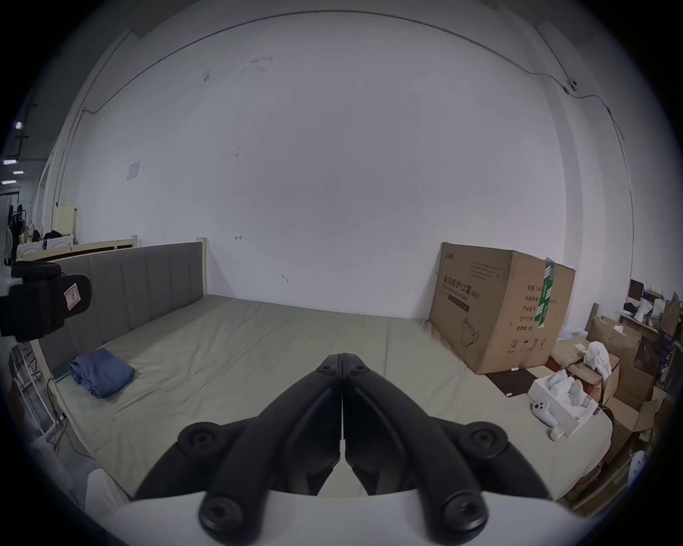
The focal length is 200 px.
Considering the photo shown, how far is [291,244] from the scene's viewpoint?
1.147 meters

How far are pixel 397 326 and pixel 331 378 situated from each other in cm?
105.1

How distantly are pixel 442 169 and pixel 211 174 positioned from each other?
1490 millimetres

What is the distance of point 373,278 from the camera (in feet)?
3.842

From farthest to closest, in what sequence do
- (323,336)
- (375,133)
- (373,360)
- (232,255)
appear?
1. (232,255)
2. (375,133)
3. (323,336)
4. (373,360)

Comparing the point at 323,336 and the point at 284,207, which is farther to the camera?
the point at 284,207

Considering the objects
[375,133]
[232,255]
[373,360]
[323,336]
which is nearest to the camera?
[373,360]

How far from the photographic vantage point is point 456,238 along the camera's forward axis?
3.638 ft

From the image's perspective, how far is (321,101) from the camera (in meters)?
0.969

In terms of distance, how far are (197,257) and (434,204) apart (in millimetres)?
1488

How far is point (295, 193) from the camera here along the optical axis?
43.02 inches

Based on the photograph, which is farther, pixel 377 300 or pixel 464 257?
pixel 377 300

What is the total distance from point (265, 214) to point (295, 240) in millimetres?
243

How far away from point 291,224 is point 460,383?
44.33 inches

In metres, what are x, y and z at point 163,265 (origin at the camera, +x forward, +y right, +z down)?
(0.769, -0.906, -0.041)

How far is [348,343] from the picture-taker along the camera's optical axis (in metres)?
0.831

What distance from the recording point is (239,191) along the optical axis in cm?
109.4

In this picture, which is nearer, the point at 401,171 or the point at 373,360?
the point at 373,360

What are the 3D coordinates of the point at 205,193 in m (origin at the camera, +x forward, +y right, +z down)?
(1.096, -0.918, -0.542)

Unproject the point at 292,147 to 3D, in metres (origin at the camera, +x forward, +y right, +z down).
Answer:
(1.038, -0.292, -0.756)

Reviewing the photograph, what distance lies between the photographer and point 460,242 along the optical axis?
43.70 inches

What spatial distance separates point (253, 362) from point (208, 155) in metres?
1.359

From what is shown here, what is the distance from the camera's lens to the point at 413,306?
3.931ft
